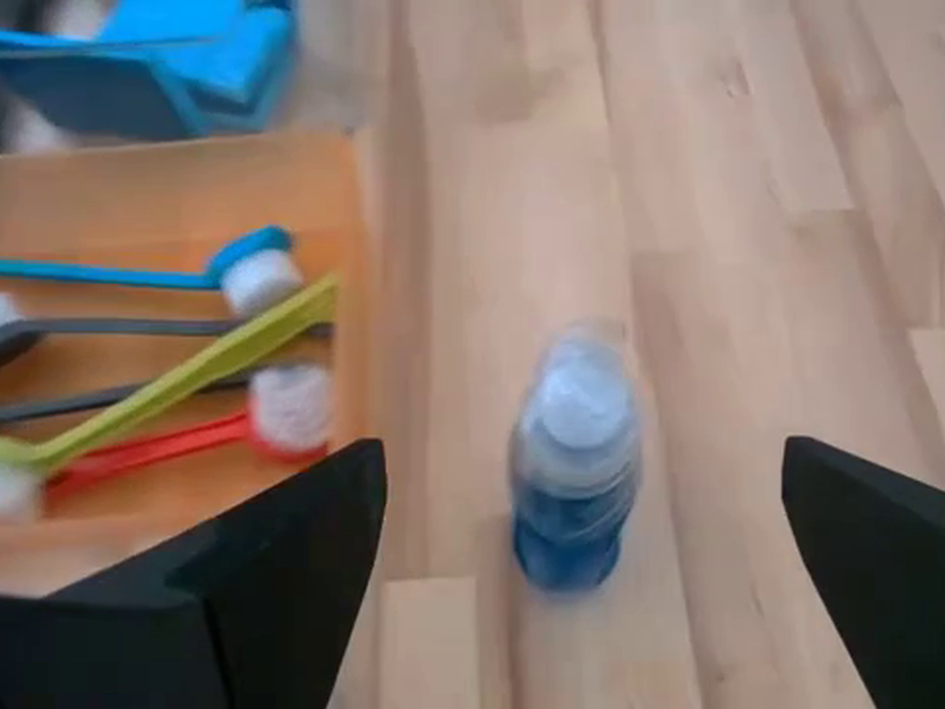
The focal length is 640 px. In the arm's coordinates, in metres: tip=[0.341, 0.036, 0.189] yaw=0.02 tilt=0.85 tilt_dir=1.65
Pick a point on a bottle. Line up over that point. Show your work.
Bottle: at (577, 426)
Spot straight below the gripper: (586, 613)
Offset right in the picture ≈ -0.003 m
Offset up in the picture ≈ 0.022 m
Picture right, in the arm's axes = (cos(yaw), sin(yaw)) = (cos(0.02), sin(0.02)) = (1.000, 0.020)
Picture up, in the arm's axes = (-sin(yaw), cos(yaw)) = (-0.020, 1.000)
Move = offset right × picture right + offset up × picture up = -0.003 × (1.000, 0.020) + 0.022 × (-0.020, 1.000) = (-0.003, 0.022) m
Goal = tip + move = (0.341, 0.036) + (-0.003, 0.022) = (0.338, 0.058) m
Length of the move = √((-0.003)² + 0.022²) = 0.022 m
Already lined up (within 0.02 m)? 0.022 ≥ 0.02, so no
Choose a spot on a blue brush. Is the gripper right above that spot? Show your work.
Blue brush: at (249, 272)
Spot straight below the gripper: (586, 613)
Offset right in the picture ≈ -0.162 m
Offset up in the picture ≈ 0.155 m
Picture right, in the arm's axes = (cos(yaw), sin(yaw)) = (cos(0.02), sin(0.02)) = (1.000, 0.020)
Picture up, in the arm's axes = (-sin(yaw), cos(yaw)) = (-0.020, 1.000)
Move = offset right × picture right + offset up × picture up = -0.162 × (1.000, 0.020) + 0.155 × (-0.020, 1.000) = (-0.165, 0.152) m
Goal = tip + move = (0.341, 0.036) + (-0.165, 0.152) = (0.176, 0.188) m
Length of the move = √((-0.165)² + 0.152²) = 0.224 m
Lined up (within 0.02 m)? 0.224 ≥ 0.02, so no
